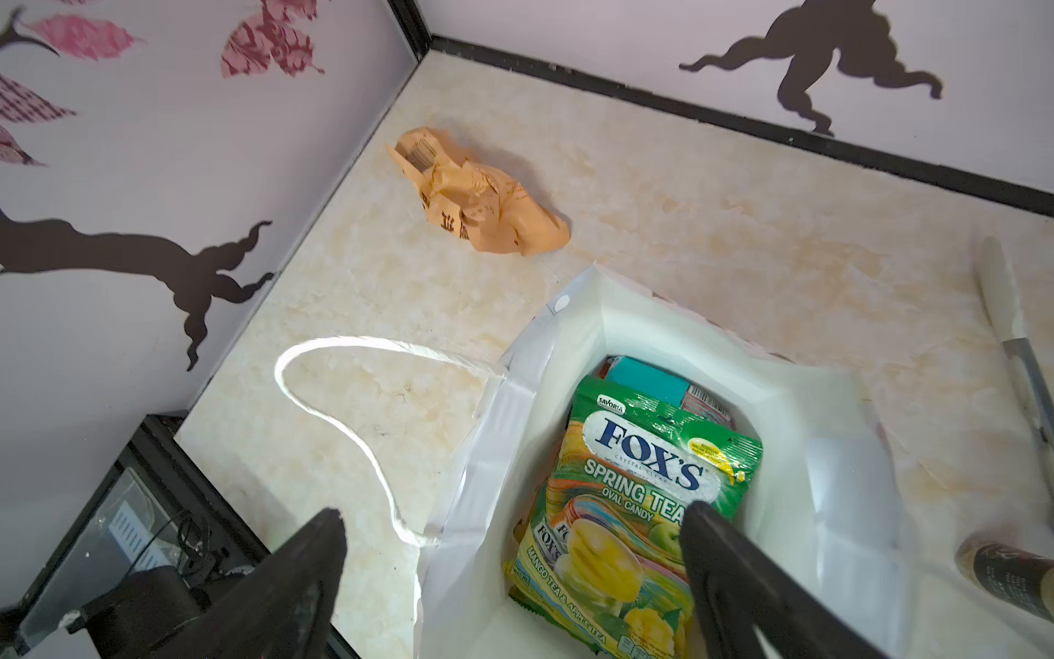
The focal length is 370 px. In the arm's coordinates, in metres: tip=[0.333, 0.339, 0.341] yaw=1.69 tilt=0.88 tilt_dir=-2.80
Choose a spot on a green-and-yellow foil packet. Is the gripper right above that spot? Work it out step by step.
Green-and-yellow foil packet: pixel (627, 501)
Spot straight below the gripper: (576, 488)
Error right in the picture ≈ 0.035 m
Error up in the picture ≈ -0.008 m
Picture right, in the arm's axes = (cos(yaw), sin(yaw)) = (cos(1.69), sin(1.69)) = (-0.119, 0.993)
Picture up, in the arm's axes = (-sin(yaw), cos(yaw)) = (-0.993, -0.119)
Move = error right × picture right + error up × picture up = 0.035 × (-0.119, 0.993) + (-0.008) × (-0.993, -0.119) = (0.004, 0.036) m
Target = tip + move = (0.333, 0.339) + (0.004, 0.036) = (0.337, 0.375) m
Distance to move = √(0.004² + 0.036²) = 0.036 m
Lined up (within 0.02 m)? 0.036 ≥ 0.02, so no
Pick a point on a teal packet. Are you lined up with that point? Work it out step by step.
Teal packet: pixel (644, 380)
Spot straight below the gripper: (576, 488)
Error right in the picture ≈ 0.061 m
Error up in the picture ≈ 0.079 m
Picture right, in the arm's axes = (cos(yaw), sin(yaw)) = (cos(1.69), sin(1.69)) = (-0.119, 0.993)
Picture up, in the arm's axes = (-sin(yaw), cos(yaw)) = (-0.993, -0.119)
Move = error right × picture right + error up × picture up = 0.061 × (-0.119, 0.993) + 0.079 × (-0.993, -0.119) = (-0.086, 0.051) m
Target = tip + move = (0.333, 0.339) + (-0.086, 0.051) = (0.247, 0.390) m
Distance to move = √((-0.086)² + 0.051²) = 0.100 m
Lined up (within 0.02 m)? 0.100 ≥ 0.02, so no
